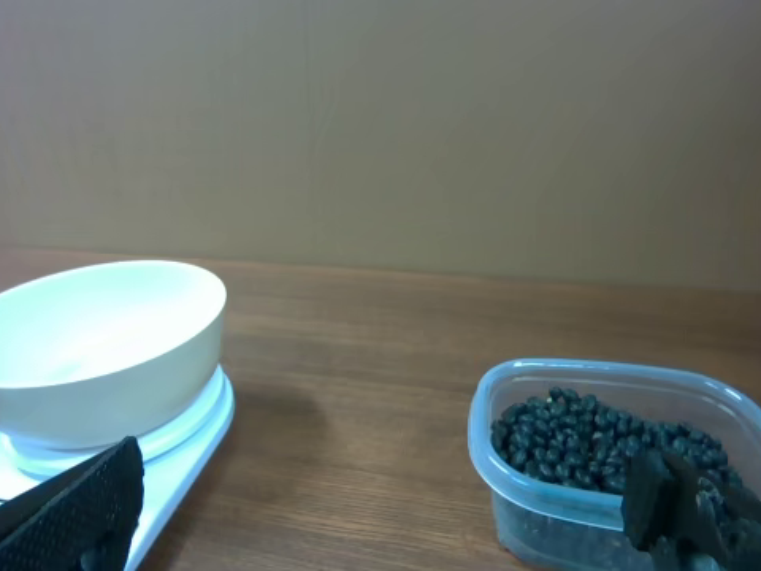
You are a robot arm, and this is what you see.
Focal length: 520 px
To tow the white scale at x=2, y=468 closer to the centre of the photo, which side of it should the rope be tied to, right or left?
Right.
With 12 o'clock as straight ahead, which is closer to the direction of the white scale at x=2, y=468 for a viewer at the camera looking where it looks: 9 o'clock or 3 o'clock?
9 o'clock.
